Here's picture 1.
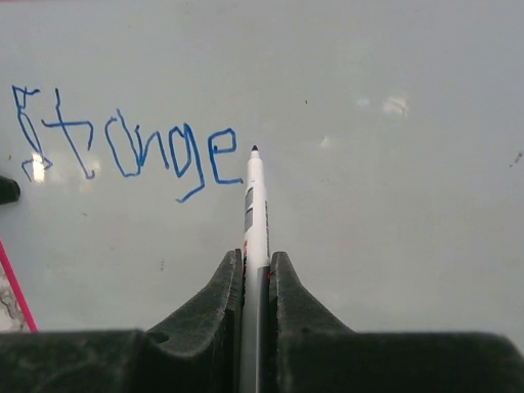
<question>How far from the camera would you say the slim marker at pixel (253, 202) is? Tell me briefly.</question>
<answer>It's about 0.165 m away.</answer>
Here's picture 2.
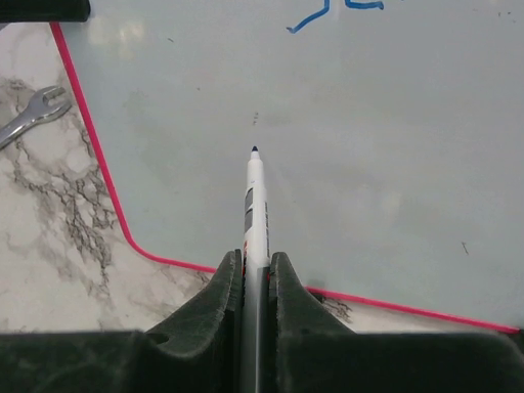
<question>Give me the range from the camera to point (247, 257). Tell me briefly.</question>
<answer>Close to 0.143 m.</answer>
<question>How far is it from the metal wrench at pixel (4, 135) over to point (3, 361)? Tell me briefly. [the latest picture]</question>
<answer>Around 0.465 m, point to point.</answer>
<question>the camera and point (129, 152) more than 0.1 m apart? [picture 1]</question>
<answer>Yes.</answer>
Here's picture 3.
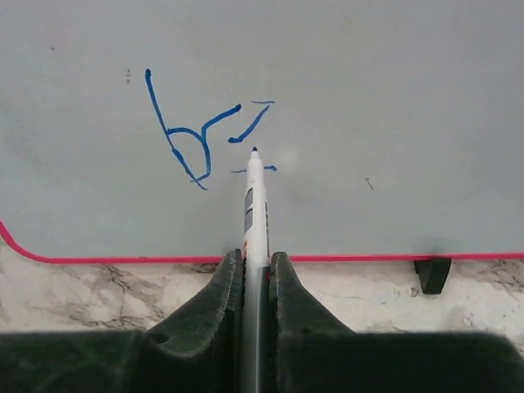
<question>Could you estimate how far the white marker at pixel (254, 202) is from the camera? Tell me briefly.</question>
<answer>That's 0.167 m.</answer>
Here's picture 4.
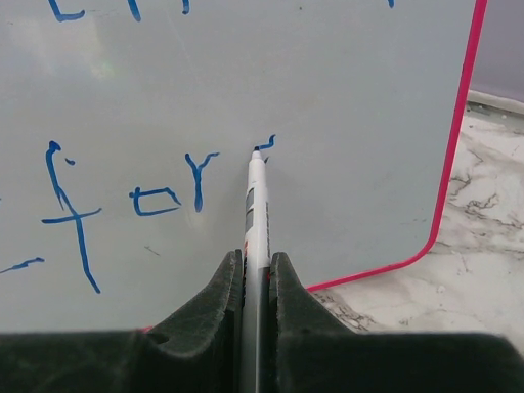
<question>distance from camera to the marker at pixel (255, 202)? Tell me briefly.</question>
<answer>0.168 m.</answer>
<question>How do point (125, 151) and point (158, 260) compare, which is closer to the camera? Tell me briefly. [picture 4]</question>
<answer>Point (125, 151) is nearer the lens.</answer>
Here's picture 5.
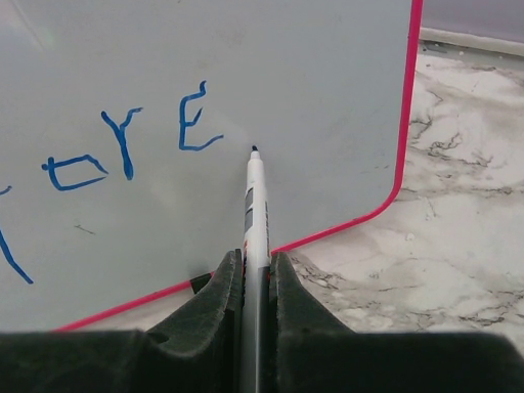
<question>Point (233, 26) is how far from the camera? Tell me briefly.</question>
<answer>Roughly 0.161 m.</answer>
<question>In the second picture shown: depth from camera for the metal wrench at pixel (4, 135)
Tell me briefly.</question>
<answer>0.423 m or so.</answer>
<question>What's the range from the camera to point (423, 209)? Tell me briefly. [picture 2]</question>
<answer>About 0.223 m.</answer>
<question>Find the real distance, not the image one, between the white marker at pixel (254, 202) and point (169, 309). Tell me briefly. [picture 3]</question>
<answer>Best guess: 0.155 m.</answer>
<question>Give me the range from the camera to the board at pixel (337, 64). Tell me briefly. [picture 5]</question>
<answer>The camera is 0.186 m from the board at pixel (337, 64).</answer>
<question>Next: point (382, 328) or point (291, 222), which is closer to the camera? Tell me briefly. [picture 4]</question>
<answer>It looks like point (291, 222) is nearer.</answer>
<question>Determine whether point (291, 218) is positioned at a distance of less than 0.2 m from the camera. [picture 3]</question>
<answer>No.</answer>
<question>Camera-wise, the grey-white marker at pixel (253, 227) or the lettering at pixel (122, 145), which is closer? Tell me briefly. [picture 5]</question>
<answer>The grey-white marker is closer.</answer>
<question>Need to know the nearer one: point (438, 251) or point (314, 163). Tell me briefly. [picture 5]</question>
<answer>I'd say point (314, 163).</answer>
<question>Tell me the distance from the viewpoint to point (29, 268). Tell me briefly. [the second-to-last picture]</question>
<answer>It's roughly 0.216 m from the lens.</answer>
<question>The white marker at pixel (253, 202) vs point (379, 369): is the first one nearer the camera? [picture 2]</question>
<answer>No.</answer>
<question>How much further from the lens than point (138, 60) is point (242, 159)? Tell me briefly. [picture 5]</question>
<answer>Just about 0.045 m.</answer>
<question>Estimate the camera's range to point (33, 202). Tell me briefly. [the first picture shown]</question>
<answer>0.251 m, roughly.</answer>
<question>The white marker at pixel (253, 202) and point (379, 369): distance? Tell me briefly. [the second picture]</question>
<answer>Best guess: 0.136 m.</answer>
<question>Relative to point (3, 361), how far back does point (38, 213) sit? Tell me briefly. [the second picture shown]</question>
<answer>Something like 0.345 m.</answer>
